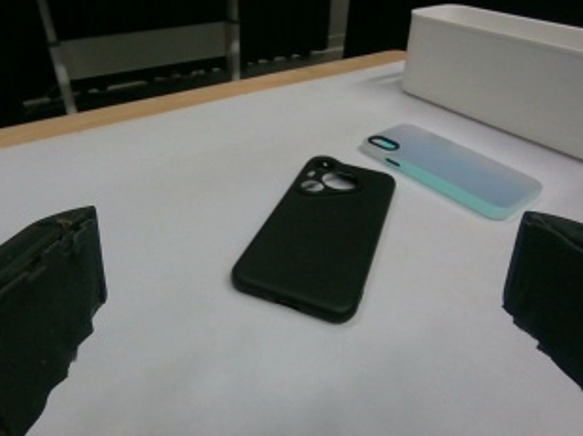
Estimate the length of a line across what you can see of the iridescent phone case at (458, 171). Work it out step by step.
True size ≈ 14.5 cm
Edges: (379, 132), (526, 206)
Apparent size = √((526 − 379)² + (206 − 132)²) = 165 px
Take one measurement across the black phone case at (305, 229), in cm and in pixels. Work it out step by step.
True size ≈ 7.3 cm
Edges: (268, 217), (372, 252)
Apparent size = √((372 − 268)² + (252 − 217)²) = 110 px
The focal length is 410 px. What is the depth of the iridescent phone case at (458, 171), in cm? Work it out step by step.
Depth = focal length × true size / apparent size = 410 × 14.5 / 165 = 36.0 cm
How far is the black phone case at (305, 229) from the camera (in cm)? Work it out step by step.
Depth = focal length × true size / apparent size = 410 × 7.3 / 110 = 27.2 cm
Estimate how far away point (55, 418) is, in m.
0.18
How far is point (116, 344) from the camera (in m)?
0.21
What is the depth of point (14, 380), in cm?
6.3
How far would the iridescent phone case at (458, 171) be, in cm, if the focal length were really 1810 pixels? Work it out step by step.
Depth = focal length × true size / apparent size = 1810 × 14.5 / 165 = 159.1 cm
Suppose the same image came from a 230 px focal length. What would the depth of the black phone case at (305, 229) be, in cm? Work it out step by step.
Depth = focal length × true size / apparent size = 230 × 7.3 / 110 = 15.3 cm
